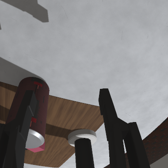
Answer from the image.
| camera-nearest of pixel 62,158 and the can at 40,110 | can at 40,110 |
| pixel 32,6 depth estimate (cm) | 17.6 |
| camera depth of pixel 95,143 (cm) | 46.6 |
